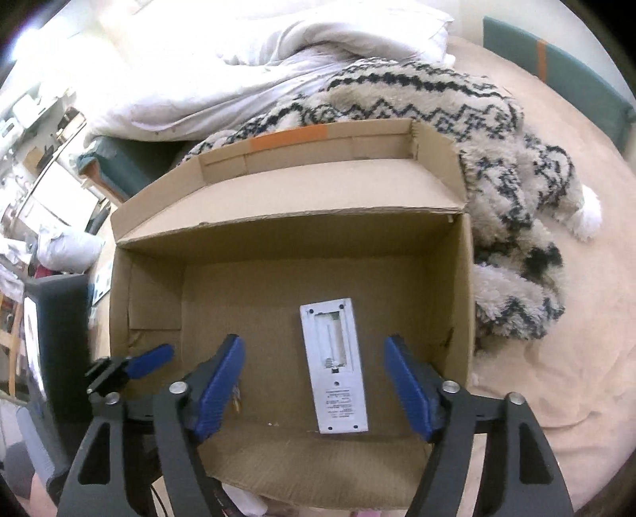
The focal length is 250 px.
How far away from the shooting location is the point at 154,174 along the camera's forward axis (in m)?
0.462

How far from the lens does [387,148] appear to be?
249mm

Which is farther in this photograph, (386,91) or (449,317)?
(386,91)

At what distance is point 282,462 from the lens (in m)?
0.157

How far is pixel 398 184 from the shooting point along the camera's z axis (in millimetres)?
151

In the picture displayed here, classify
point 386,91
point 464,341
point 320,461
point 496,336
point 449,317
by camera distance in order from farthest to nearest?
point 386,91, point 496,336, point 320,461, point 449,317, point 464,341

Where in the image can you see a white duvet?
(258,68)

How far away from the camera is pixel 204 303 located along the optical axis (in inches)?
10.21

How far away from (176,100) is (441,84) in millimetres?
453

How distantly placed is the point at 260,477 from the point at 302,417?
0.084 m

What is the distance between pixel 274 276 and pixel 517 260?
0.234 metres

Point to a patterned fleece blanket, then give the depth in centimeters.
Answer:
(497, 159), 19.2 centimeters

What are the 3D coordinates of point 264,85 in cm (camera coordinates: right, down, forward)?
(-10.4, -37.9, 37.1)

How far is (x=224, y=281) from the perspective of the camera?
0.840ft

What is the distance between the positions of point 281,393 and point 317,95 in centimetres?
39.4

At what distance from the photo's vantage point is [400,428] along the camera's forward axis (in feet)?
0.605

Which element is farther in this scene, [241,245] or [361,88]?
[361,88]

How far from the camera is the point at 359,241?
17.6 centimetres

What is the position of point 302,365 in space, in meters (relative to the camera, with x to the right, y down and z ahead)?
(-0.013, 0.085, 0.222)
